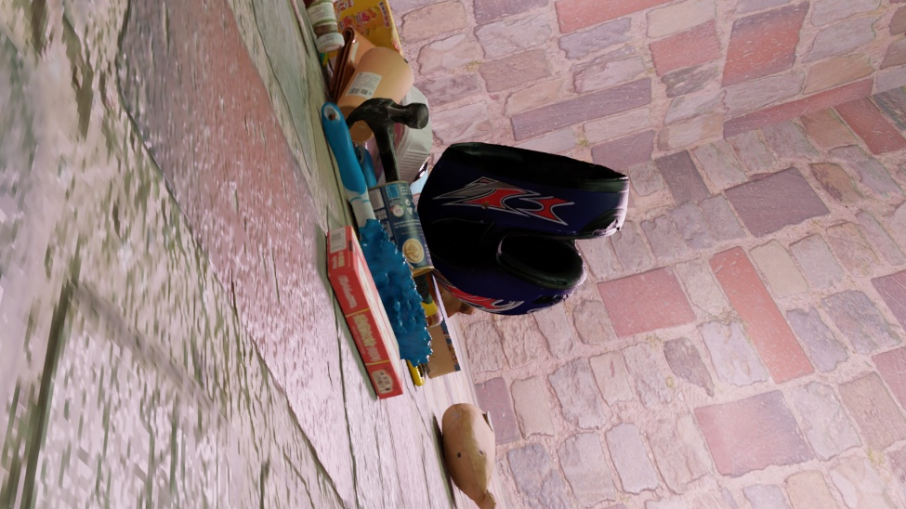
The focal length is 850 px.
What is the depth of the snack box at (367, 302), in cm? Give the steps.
Endpoints: (330, 229), (395, 396)
Actual size ≈ 16.5 cm
Apparent size = √((395 − 330)² + (396 − 229)²) = 179 px
Distance = focal length × actual size ÷ apparent size = 850 × 16.5 ÷ 179 = 78.4 cm
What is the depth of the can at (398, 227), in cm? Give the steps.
Endpoints: (385, 183), (421, 274)
Actual size ≈ 11.7 cm
Apparent size = √((421 − 385)² + (274 − 183)²) = 98 px
Distance = focal length × actual size ÷ apparent size = 850 × 11.7 ÷ 98 = 101.5 cm
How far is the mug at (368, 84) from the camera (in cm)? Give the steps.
Endpoints: (411, 67), (351, 136)
Actual size ≈ 11.9 cm
Apparent size = √((411 − 351)² + (136 − 67)²) = 91 px
Distance = focal length × actual size ÷ apparent size = 850 × 11.9 ÷ 91 = 111.2 cm
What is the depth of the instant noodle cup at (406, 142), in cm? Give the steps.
Endpoints: (416, 86), (416, 186)
Actual size ≈ 14.8 cm
Apparent size = 186 − 86 = 100 px
Distance = focal length × actual size ÷ apparent size = 850 × 14.8 ÷ 100 = 125.8 cm
